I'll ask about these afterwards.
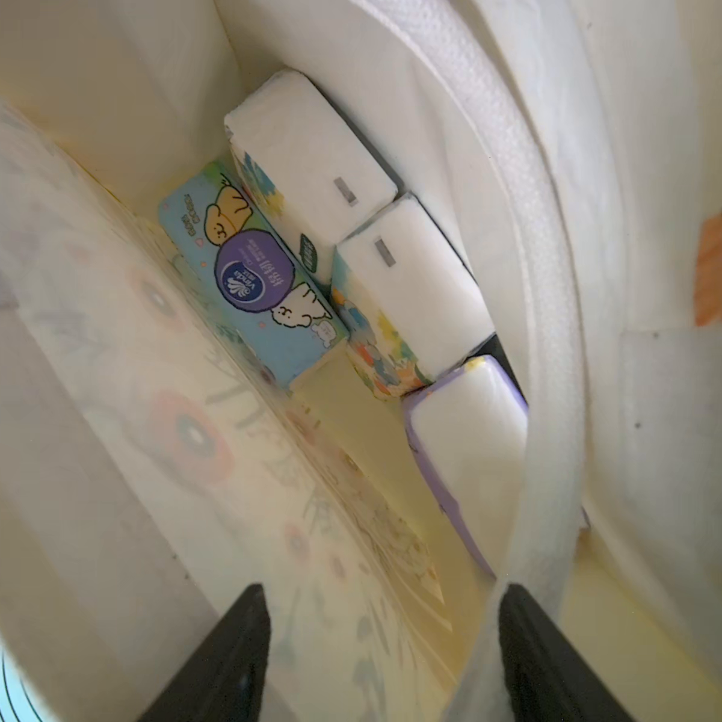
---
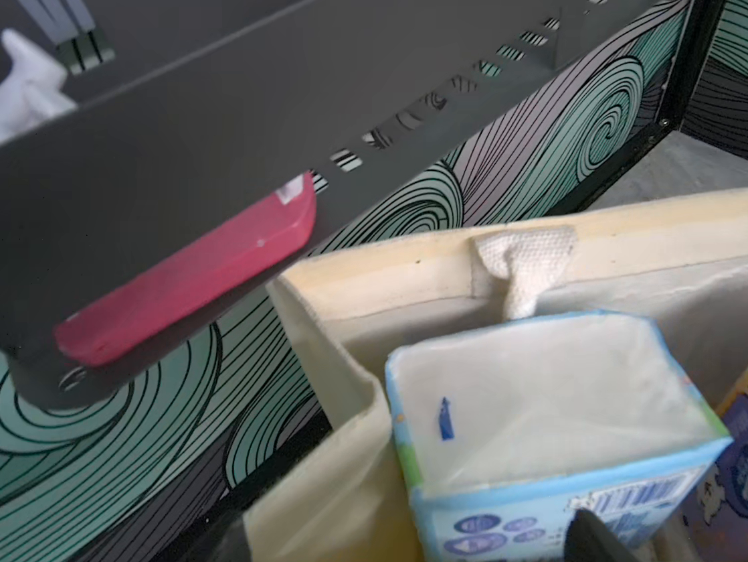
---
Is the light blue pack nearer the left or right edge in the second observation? right
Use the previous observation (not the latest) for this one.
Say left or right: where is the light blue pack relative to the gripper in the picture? left
